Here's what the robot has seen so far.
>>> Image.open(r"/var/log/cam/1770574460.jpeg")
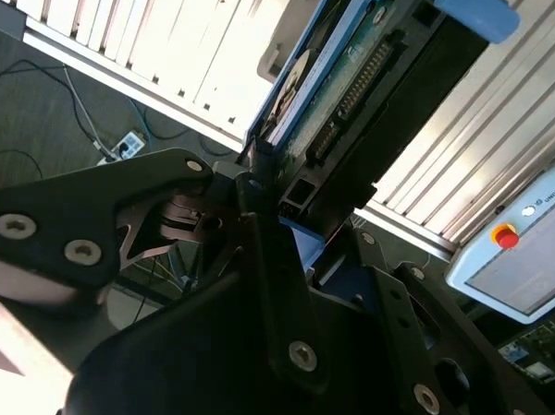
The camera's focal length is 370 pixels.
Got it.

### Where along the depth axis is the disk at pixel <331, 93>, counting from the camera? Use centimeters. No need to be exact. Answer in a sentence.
The disk at pixel <331, 93> sits 12 centimetres from the camera.

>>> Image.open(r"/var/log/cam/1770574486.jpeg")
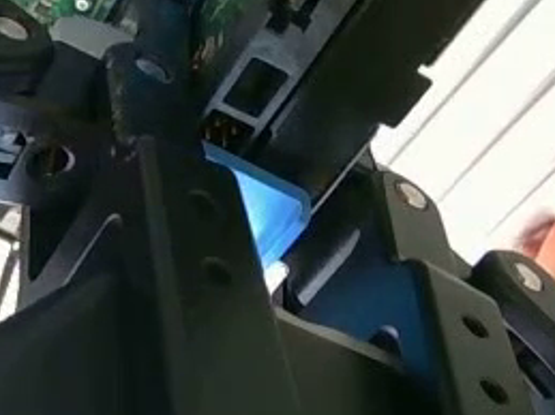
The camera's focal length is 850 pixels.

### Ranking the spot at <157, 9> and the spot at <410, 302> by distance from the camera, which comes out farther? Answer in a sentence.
In terms of distance to the camera, between the spot at <157, 9> and the spot at <410, 302> the larger belongs to the spot at <157, 9>.

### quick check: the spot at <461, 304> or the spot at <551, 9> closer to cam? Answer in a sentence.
Of the spot at <461, 304> and the spot at <551, 9>, the camera is closer to the spot at <461, 304>.

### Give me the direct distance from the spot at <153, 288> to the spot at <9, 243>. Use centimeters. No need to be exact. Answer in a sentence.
The Euclidean distance from the spot at <153, 288> to the spot at <9, 243> measures 46 centimetres.

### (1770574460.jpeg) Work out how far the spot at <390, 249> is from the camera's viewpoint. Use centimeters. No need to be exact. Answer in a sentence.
Measured from the camera, the spot at <390, 249> is 170 centimetres away.

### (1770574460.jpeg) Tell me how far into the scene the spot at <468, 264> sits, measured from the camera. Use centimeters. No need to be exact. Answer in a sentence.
The distance from the camera to the spot at <468, 264> comes out to 61 centimetres.

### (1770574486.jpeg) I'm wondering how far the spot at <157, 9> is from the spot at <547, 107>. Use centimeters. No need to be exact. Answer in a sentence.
The estimated distance from the spot at <157, 9> to the spot at <547, 107> is 38 centimetres.

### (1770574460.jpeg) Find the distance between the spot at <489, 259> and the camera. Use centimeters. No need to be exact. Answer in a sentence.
By my estimate, the spot at <489, 259> is 60 centimetres from the camera.

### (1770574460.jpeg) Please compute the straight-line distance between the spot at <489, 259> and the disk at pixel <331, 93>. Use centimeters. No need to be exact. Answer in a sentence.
The spot at <489, 259> and the disk at pixel <331, 93> sit about 59 centimetres from each other.

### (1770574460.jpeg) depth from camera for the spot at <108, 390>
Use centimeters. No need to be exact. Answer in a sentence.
By my estimate, the spot at <108, 390> is 5 centimetres from the camera.

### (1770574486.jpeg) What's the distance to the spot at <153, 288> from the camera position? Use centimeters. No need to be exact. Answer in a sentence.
The distance between the lens and the spot at <153, 288> is 8 centimetres.

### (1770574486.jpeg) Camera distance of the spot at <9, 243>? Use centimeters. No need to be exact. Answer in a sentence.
Relative to the camera, the spot at <9, 243> sits at a depth of 51 centimetres.

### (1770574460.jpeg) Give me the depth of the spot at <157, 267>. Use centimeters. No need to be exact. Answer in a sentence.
The spot at <157, 267> has a depth from the camera of 176 centimetres.

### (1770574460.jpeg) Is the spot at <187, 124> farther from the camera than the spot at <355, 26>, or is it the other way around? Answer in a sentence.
Checking the spot at <187, 124> against the spot at <355, 26>, the farther from the camera turns out to be the spot at <187, 124>.

